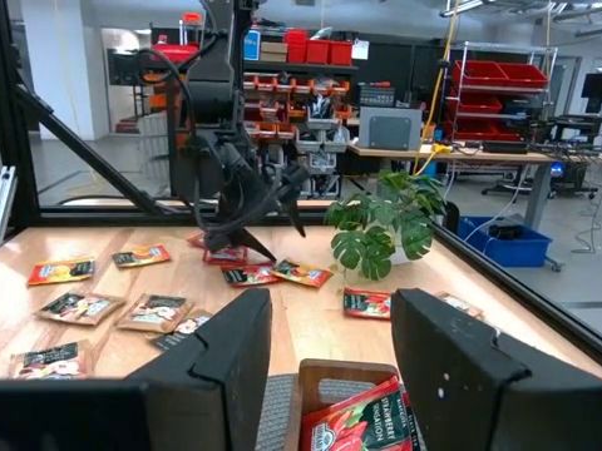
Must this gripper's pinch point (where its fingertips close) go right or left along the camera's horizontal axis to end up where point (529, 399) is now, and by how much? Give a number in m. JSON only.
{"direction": "right", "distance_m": 0.022}

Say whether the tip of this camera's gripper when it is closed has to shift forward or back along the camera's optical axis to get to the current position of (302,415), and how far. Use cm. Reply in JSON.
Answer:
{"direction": "forward", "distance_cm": 17.5}

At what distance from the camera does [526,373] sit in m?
0.061

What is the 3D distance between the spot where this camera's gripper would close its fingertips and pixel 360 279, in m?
0.465

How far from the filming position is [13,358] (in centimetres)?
36.3

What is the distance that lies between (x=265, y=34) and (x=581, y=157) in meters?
2.252

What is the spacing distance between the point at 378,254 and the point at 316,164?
6.049 ft

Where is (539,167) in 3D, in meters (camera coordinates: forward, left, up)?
(2.871, -1.676, 0.409)

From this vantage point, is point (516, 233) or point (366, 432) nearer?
point (366, 432)

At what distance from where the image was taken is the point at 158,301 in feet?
1.564

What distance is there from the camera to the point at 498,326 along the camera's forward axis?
0.464 meters

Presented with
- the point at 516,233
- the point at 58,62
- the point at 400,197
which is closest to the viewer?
the point at 400,197

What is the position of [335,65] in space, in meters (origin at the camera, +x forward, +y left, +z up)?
(2.230, -0.188, 0.877)

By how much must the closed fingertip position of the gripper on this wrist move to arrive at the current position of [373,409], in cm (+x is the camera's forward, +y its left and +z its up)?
(15.2, -3.8, -10.0)

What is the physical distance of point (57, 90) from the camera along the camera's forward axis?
4.521 meters

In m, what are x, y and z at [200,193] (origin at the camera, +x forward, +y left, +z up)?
(0.477, 0.120, 0.038)

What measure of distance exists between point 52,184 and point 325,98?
8.509 ft

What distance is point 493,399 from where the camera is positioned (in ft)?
0.202

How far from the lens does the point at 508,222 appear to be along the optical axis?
111.60 inches

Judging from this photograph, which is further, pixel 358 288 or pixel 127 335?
pixel 358 288

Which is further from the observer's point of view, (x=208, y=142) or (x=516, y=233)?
(x=516, y=233)

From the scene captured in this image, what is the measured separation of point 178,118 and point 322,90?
6.020 ft

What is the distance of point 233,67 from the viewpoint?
57.0 cm

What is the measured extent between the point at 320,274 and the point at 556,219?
12.886ft

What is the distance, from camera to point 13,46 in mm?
618

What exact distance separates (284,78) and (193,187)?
1938mm

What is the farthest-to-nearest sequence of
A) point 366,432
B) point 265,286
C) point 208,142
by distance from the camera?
point 265,286 → point 208,142 → point 366,432
